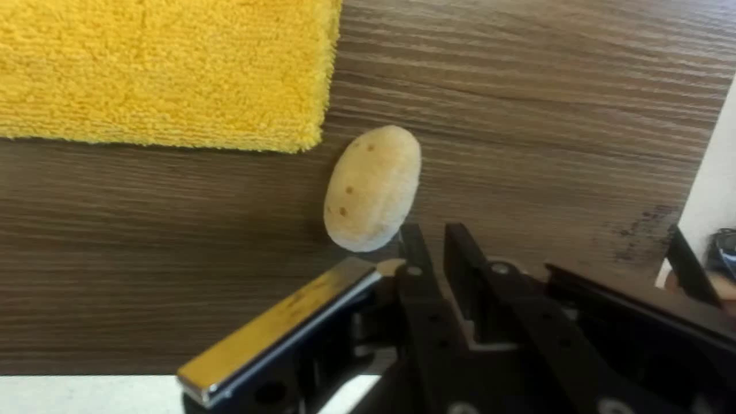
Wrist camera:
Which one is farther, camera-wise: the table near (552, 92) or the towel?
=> The table
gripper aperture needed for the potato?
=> About 4.0 cm
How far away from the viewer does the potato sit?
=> About 18.7 cm
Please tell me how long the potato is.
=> About 6.3 cm
